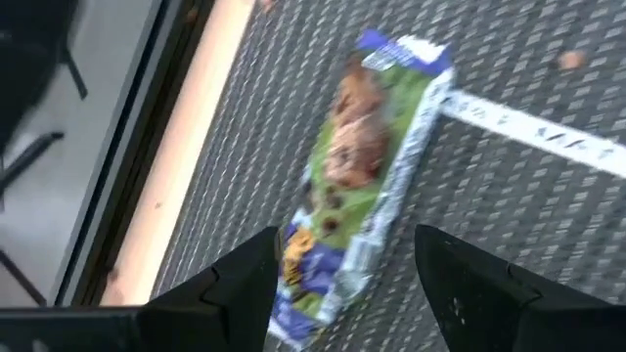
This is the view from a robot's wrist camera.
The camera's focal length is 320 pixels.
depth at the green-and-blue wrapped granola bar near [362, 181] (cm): 12.0
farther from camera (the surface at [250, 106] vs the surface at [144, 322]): surface at [250, 106]
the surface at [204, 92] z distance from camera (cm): 17.2
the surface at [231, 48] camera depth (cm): 16.6
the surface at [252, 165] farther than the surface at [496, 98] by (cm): 4.0
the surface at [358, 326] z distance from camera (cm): 13.7
